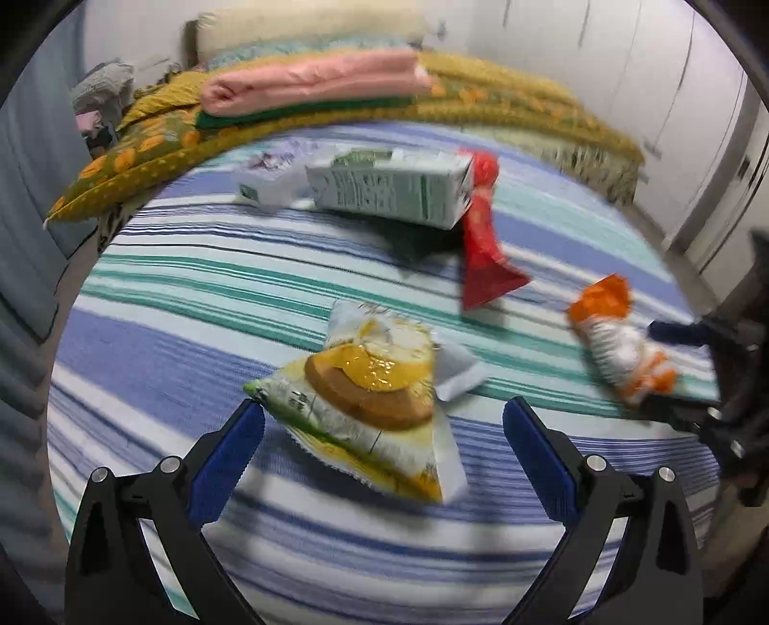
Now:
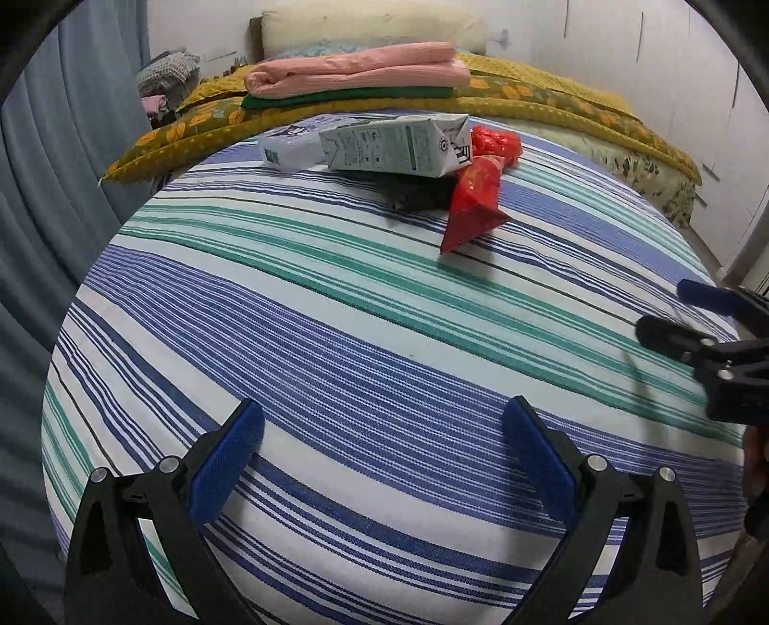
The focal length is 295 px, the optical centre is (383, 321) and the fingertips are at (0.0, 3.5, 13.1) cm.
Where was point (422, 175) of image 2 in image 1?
[433, 226]
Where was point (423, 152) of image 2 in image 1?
[437, 203]
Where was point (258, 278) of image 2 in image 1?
[285, 354]
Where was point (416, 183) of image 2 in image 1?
[423, 229]
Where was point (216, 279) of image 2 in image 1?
[234, 359]
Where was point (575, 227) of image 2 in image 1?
[560, 253]
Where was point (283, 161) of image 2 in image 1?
[264, 198]
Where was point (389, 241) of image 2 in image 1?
[409, 297]
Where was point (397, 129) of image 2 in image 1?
[410, 178]
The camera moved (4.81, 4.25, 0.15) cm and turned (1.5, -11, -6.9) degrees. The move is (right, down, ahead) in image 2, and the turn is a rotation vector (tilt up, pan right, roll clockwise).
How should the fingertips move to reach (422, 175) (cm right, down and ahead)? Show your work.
Same point in image 1: (433, 226)
Lens distortion: small
Without the rotation = (433, 226) rotated by (-1.5, 11, 6.9) degrees = (505, 240)
Shift in x = 505 - 422 = 83 px
Pixels from centre = 505 - 383 = 122 px
Depth = (focal length · move right - pixels from centre · move ahead) / shift = (295 · 4.81 - 122 · 0.15) / 83 = (1418.95 - 18.3) / 83 = 1400.65 / 83 = 16.9 cm
Right of the camera ≈ 2.4 cm
Down from the camera ≈ -9.2 cm
Offset = (right, down, depth) - fingertips = (2.4, -9.2, 16.9) - (0.0, 3.5, 13.1) = (2.4, -12.7, 3.8) cm
If I closed now, would that point be between the fingertips? no
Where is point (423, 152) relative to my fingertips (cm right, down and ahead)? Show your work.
Same point in image 1: (437, 203)
Lens distortion: significant, but it mostly cancels in the depth
Without the rotation = (437, 203) rotated by (-1.5, 11, 6.9) degrees = (512, 216)
Shift in x = 512 - 423 = 89 px
Pixels from centre = 512 - 383 = 129 px
Depth = (focal length · move right - pixels from centre · move ahead) / shift = (295 · 4.81 - 129 · 0.15) / 89 = (1418.95 - 19.35) / 89 = 1399.6 / 89 = 15.7 cm
Right of the camera ≈ 2.4 cm
Down from the camera ≈ -10.3 cm
Offset = (right, down, depth) - fingertips = (2.4, -10.3, 15.7) - (0.0, 3.5, 13.1) = (2.4, -13.8, 2.6) cm
If I closed now, would that point be between the fingertips? no
